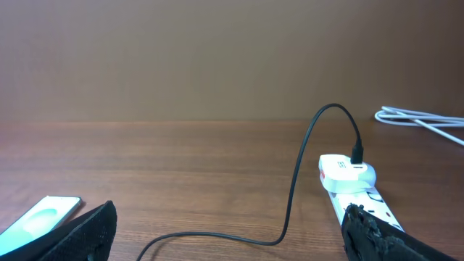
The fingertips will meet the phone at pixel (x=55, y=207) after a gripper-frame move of 26.8 cm left, 18.6 cm down and 20.1 cm forward.
